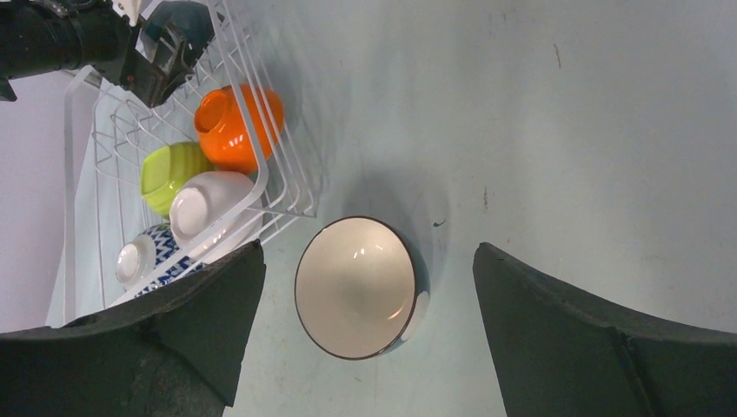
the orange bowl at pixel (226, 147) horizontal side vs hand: left
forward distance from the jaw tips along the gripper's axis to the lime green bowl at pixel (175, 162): 9.6 inches
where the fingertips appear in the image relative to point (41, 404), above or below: above
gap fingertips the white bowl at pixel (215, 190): 11.3 inches
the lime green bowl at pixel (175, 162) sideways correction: left 9.2 inches
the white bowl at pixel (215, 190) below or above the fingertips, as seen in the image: above
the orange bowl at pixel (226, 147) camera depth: 16.3 inches
